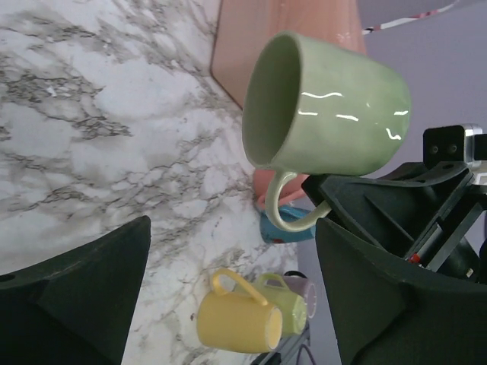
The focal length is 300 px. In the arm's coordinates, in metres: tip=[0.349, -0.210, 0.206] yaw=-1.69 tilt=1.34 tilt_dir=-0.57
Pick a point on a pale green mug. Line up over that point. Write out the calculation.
Pale green mug: pixel (327, 110)
Going straight down, the gripper lands at: (28, 231)
Gap right in the picture ≈ 0.029 m
Gap up in the picture ≈ 0.063 m
Picture right, in the arm's axes = (cos(yaw), sin(yaw)) = (cos(-1.69), sin(-1.69)) = (-0.119, -0.993)
Picture up, in the arm's axes = (-sin(yaw), cos(yaw)) = (0.993, -0.119)
Move = gap right * picture right + gap up * picture up = 0.029 * (-0.119, -0.993) + 0.063 * (0.993, -0.119) = (0.059, -0.036) m
Target = tip + move = (0.349, -0.210) + (0.059, -0.036) = (0.408, -0.246) m
Length of the move = sqrt(0.059^2 + (-0.036)^2) = 0.069 m
Lined up to begin with (within 0.02 m)? 0.069 >= 0.02, so no
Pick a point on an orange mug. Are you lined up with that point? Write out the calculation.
Orange mug: pixel (291, 192)
Going straight down, the gripper lands at: (28, 231)
Gap right in the picture ≈ 0.408 m
Gap up in the picture ≈ 0.089 m
Picture right, in the arm's axes = (cos(yaw), sin(yaw)) = (cos(-1.69), sin(-1.69)) = (-0.119, -0.993)
Picture up, in the arm's axes = (-sin(yaw), cos(yaw)) = (0.993, -0.119)
Move = gap right * picture right + gap up * picture up = 0.408 * (-0.119, -0.993) + 0.089 * (0.993, -0.119) = (0.040, -0.416) m
Target = tip + move = (0.349, -0.210) + (0.040, -0.416) = (0.389, -0.626) m
Length of the move = sqrt(0.040^2 + (-0.416)^2) = 0.418 m
Lined up (within 0.02 m)? 0.418 >= 0.02, so no
